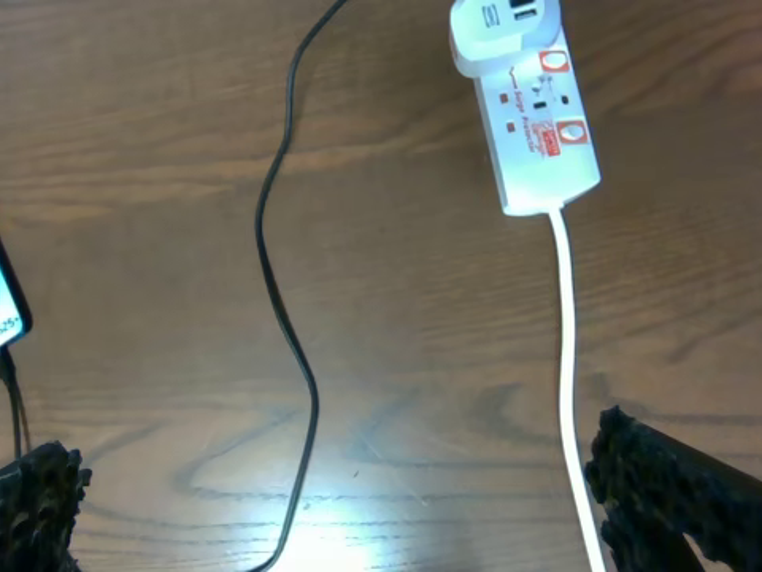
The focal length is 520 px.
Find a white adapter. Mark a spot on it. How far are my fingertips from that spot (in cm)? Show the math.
Where the fingertips would meet: pixel (314, 473), depth ≈ 9.5 cm
White adapter: pixel (508, 42), depth ≈ 33.6 cm
Forward = object depth - fingertip depth = 33.6 - 9.5 = 24.1 cm
Right of the fingertips ≈ 12.7 cm
Down from the fingertips ≈ -19.3 cm
Straight-line distance = √(forward² + right² + down²) = √(24.1² + 12.7² + (-19.3)²) = 33.4 cm
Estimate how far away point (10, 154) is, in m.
0.462
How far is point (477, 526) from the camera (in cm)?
35.2
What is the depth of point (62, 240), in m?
0.440
